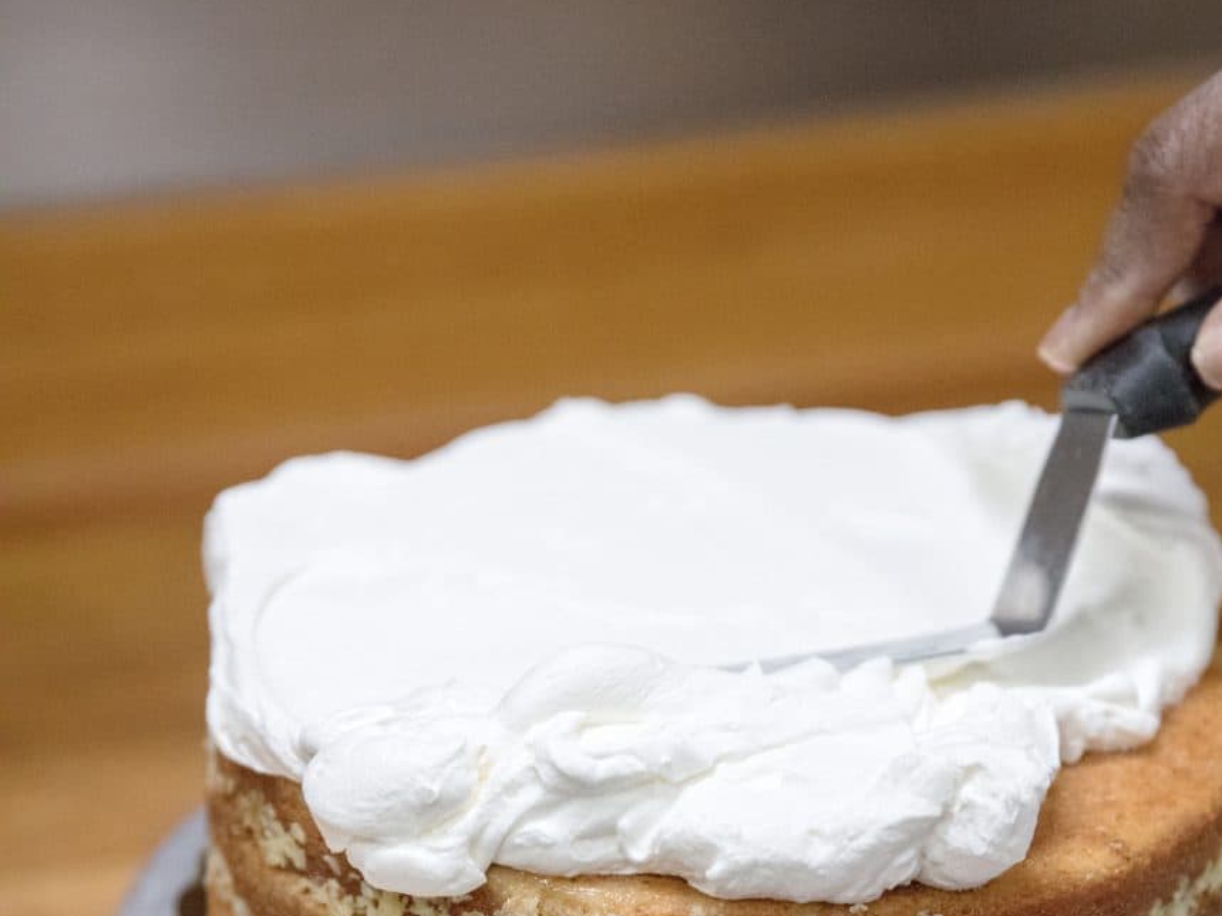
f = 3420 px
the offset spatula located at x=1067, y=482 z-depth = 74 centimetres
